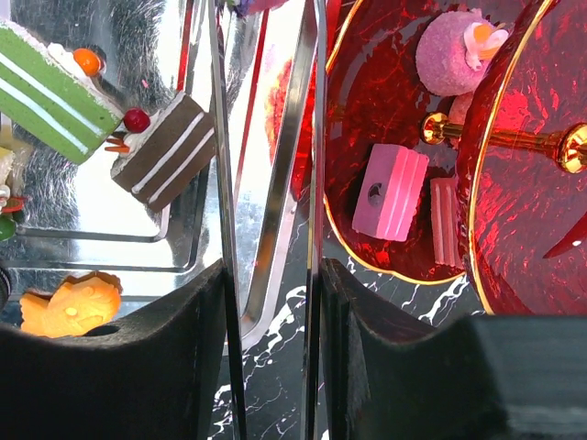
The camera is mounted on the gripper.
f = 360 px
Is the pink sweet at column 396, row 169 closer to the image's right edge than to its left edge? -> yes
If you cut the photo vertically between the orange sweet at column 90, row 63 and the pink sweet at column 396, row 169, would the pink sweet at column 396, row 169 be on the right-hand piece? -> yes
